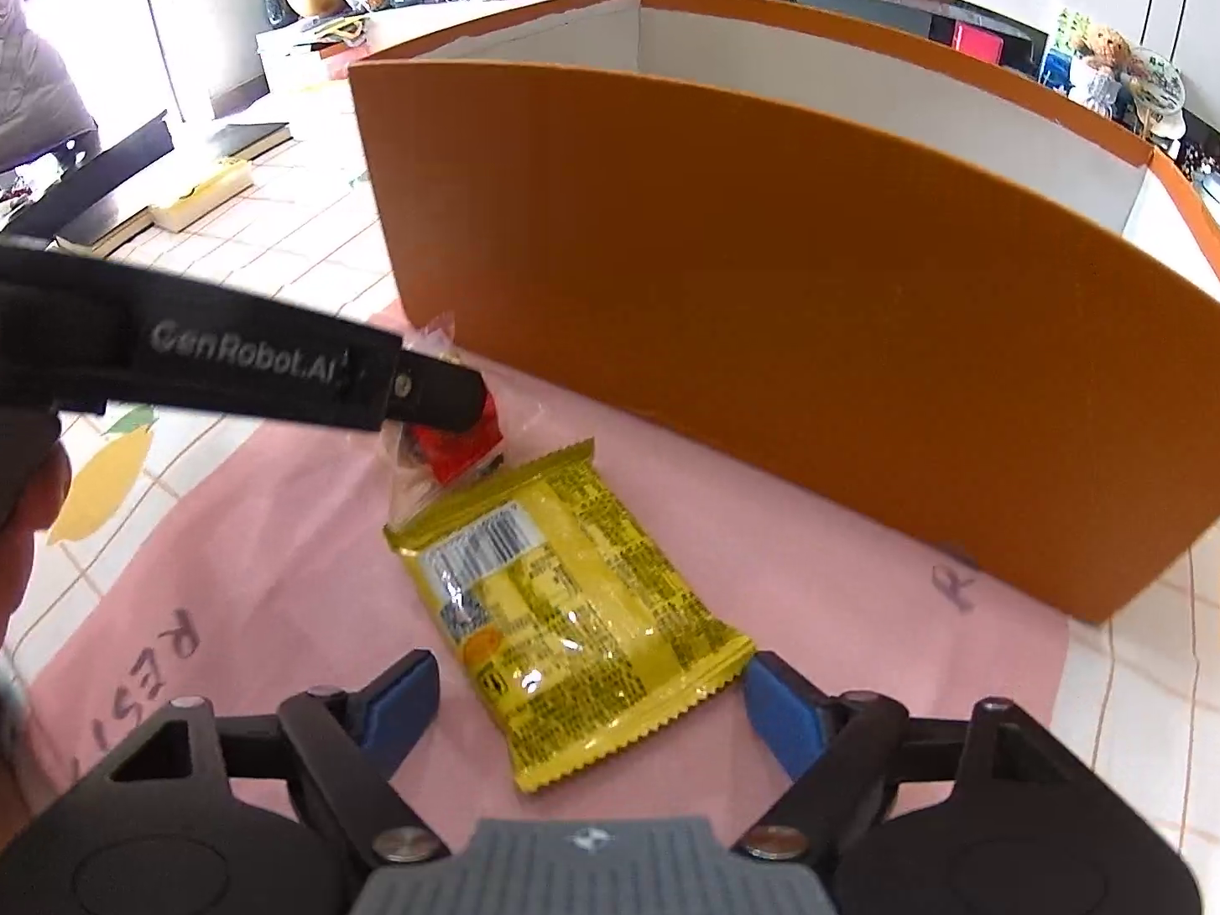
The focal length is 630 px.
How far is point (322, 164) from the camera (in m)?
0.374
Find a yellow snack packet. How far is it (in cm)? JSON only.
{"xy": [581, 639], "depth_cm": 13.9}
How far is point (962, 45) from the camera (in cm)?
103.7
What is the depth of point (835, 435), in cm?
17.0
